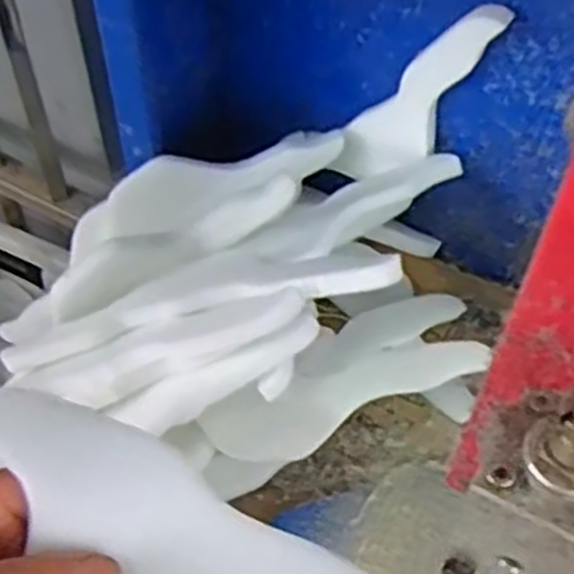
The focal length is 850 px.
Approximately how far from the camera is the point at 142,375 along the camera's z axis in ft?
1.614

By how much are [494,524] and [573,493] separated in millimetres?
22

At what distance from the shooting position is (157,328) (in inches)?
19.76

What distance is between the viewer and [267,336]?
1.533ft

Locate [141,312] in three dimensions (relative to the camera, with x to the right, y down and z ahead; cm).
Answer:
(-9.0, 1.7, 51.2)

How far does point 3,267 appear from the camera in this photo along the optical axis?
3.563 ft

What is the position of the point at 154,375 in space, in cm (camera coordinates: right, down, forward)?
(-7.9, 5.3, 49.1)

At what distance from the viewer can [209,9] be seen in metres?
0.607

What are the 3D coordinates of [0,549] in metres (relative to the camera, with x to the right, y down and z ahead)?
(-0.107, 0.098, 0.300)

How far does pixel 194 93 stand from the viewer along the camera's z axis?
659 millimetres

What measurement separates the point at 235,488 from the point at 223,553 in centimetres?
21.8

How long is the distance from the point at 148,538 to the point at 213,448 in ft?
0.722

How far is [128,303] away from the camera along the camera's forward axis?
0.519 m

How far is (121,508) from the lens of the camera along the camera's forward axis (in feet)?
0.986

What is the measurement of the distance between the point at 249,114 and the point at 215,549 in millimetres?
475

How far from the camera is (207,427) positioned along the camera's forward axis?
1.707 ft
